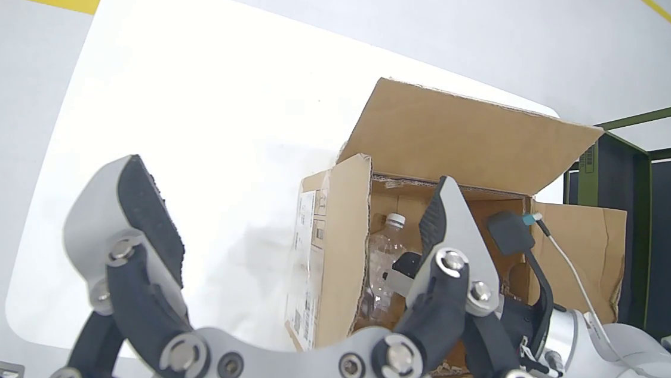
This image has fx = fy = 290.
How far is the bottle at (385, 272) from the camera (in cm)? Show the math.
True size ≈ 15.3 cm
Endpoints: (385, 317), (387, 215)
Apparent size = √((387 - 385)² + (317 - 215)²) = 102 px
Depth = focal length × true size / apparent size = 290 × 15.3 / 102 = 43.5 cm
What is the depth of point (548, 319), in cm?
26.1
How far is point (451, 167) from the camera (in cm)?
33.8
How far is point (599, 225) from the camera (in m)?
0.363
